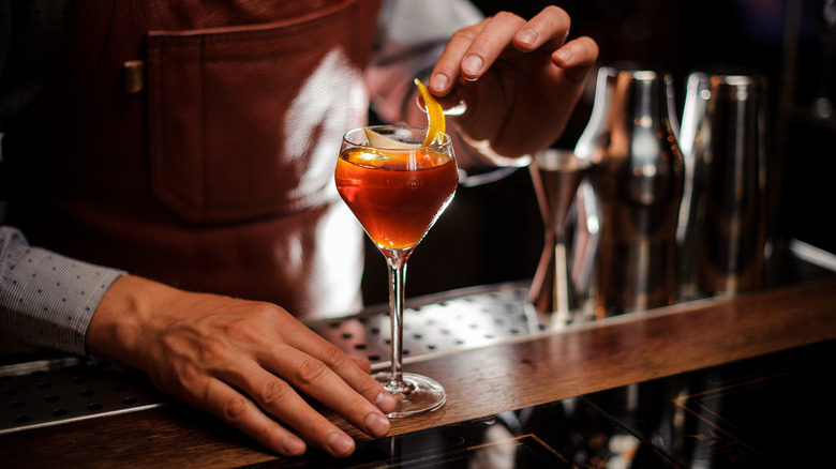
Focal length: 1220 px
Which would the camera see as farther away: the glass foot or the stainless steel cocktail shaker at (635, 188)?
=> the stainless steel cocktail shaker
What's the camera's distance to the stemmed glass at (399, 224), in mm?
=> approx. 755 mm
Find the depth of the jigger. I need it in mm.
=> approx. 929 mm
The stainless steel cocktail shaker at (635, 188) and the jigger at (554, 213): distance, in mm?
=> approx. 64 mm
Which sits in front relative to the camera, the spot at pixel (30, 266) or the spot at pixel (348, 23)?
=> the spot at pixel (30, 266)
I want to know how far the lemon peel garnish at (431, 115) is from the glass foot at (413, 393). I need it in mm.
=> approx. 177 mm
What's the distance from my viewpoint to the spot at pixel (467, 356), in mm?
=> approx. 846 mm
